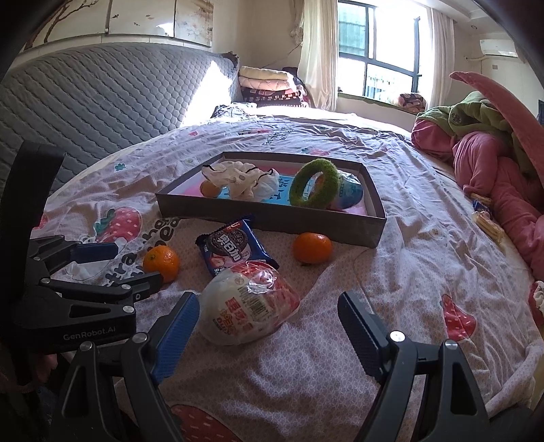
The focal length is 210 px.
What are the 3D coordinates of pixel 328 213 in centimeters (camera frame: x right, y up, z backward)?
(6.1, 2.5, -21.0)

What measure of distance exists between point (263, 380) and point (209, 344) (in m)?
0.05

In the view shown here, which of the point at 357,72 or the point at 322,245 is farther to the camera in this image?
the point at 357,72

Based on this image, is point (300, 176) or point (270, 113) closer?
point (300, 176)

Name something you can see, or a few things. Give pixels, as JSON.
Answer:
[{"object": "grey quilted headboard", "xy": [102, 102]}]

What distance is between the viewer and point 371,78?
7.643 feet

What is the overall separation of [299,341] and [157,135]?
1047 millimetres

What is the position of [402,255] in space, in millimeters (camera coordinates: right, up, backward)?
(149, -20, -202)

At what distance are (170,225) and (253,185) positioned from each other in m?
0.12

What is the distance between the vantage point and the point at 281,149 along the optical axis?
0.52 meters

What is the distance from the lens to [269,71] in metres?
1.49

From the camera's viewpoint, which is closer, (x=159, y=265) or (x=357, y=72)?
(x=159, y=265)

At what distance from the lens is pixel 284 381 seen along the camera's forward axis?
116mm

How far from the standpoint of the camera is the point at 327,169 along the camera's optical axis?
22.5 cm

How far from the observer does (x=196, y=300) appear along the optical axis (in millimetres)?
110

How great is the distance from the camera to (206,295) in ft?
0.42

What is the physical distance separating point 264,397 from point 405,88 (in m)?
3.99

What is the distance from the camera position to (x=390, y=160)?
0.50m
